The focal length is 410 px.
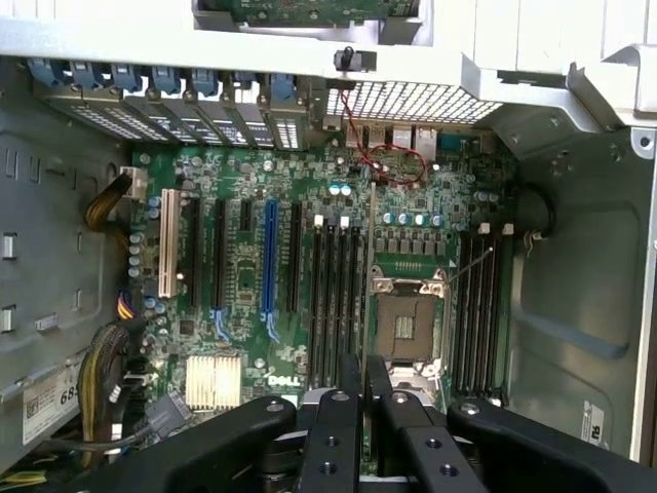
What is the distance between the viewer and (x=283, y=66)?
18.4cm

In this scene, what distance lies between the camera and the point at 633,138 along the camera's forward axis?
19.6 cm

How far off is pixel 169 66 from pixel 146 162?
0.545 feet

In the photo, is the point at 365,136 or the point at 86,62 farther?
the point at 365,136

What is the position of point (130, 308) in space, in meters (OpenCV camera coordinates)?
(-0.148, 0.043, 0.303)

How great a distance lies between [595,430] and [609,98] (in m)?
0.191

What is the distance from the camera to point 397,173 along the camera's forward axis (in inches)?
13.27

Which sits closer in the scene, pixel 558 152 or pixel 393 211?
pixel 558 152

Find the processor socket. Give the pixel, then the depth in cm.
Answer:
(406,329), 34.4 cm

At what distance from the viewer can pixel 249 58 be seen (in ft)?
0.599

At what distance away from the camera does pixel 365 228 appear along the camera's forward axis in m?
0.338

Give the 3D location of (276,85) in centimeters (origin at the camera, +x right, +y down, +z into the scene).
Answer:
(-2.6, -8.4, 20.4)

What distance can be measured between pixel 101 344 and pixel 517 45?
0.415 meters

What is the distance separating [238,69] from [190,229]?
176 mm

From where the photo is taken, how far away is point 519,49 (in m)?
0.362

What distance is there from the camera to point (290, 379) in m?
0.341

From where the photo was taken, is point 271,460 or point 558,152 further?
point 558,152

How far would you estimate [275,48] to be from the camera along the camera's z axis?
183 mm
